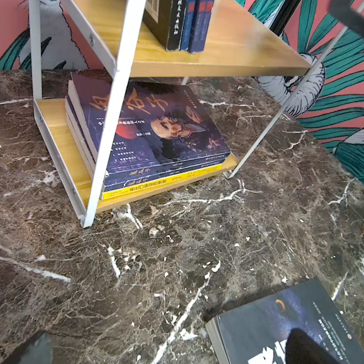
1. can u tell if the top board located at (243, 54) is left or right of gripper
Right.
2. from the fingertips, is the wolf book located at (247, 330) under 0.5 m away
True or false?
True.
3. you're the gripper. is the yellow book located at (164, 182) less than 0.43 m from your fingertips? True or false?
True.
